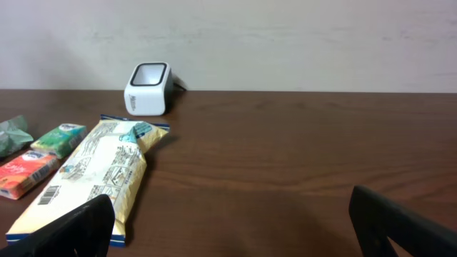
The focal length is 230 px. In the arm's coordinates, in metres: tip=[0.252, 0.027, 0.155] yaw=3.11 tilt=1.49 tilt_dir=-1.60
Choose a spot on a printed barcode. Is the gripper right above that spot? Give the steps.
Printed barcode: pixel (45, 200)
Going straight down, the gripper lands: below the image
Error right in the image ≈ -0.222 m
Error up in the image ≈ 0.129 m
Image right, in the arm's axes = (cos(yaw), sin(yaw)) = (cos(3.11), sin(3.11)) = (-1.000, 0.032)
Image up, in the arm's axes = (-sin(yaw), cos(yaw)) = (-0.032, -1.000)
Move = error right × image right + error up × image up = -0.222 × (-1.000, 0.032) + 0.129 × (-0.032, -1.000) = (0.218, -0.136) m
New position = tip + move = (0.252, 0.027) + (0.218, -0.136) = (0.470, -0.109) m
Distance to move = √(0.218² + (-0.136)²) = 0.257 m
Lined up (within 0.02 m)? 0.257 ≥ 0.02, so no
